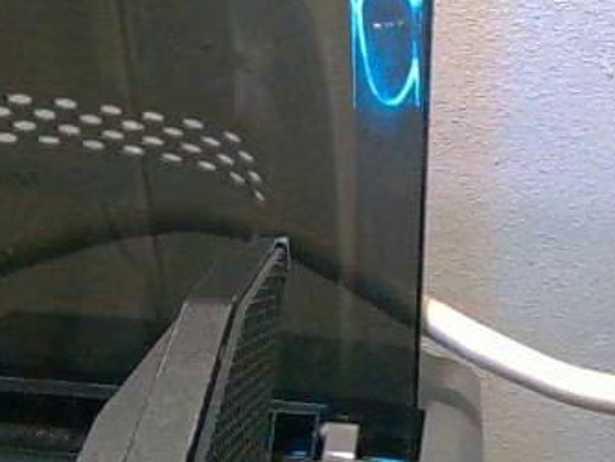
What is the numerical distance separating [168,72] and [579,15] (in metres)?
0.290

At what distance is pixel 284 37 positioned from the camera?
0.347m

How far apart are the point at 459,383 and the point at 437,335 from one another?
0.032m

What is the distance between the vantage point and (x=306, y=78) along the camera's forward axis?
1.143 feet

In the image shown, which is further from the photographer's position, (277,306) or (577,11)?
(577,11)

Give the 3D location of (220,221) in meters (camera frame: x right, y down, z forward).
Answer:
(-0.043, -0.005, 0.385)

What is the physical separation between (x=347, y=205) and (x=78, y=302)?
6.42 inches

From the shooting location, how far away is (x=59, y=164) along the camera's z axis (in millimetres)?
401

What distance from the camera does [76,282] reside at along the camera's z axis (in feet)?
1.377

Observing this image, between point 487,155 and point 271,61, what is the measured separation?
22.7cm

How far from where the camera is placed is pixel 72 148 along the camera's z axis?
0.396 meters

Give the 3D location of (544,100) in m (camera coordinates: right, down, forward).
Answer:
(0.167, -0.092, 0.507)

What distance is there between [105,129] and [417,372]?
199 mm

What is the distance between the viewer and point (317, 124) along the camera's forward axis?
352 mm

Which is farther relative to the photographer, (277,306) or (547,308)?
(547,308)

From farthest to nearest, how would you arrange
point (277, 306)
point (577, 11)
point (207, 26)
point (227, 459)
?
point (577, 11) → point (207, 26) → point (277, 306) → point (227, 459)

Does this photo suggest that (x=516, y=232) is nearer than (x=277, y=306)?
No

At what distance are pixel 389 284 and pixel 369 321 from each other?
0.88 inches

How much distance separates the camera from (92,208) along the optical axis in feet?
1.325

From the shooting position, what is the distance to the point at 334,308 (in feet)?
1.236

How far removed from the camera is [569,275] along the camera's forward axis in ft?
1.743

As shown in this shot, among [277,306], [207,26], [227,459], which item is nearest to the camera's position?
[227,459]

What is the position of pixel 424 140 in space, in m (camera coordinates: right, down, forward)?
(0.054, -0.042, 0.339)
